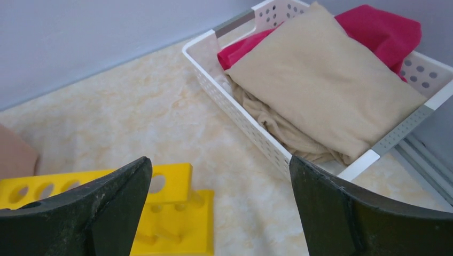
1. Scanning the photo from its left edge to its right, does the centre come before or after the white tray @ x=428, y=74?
before
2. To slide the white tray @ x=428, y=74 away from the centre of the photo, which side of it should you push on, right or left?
left
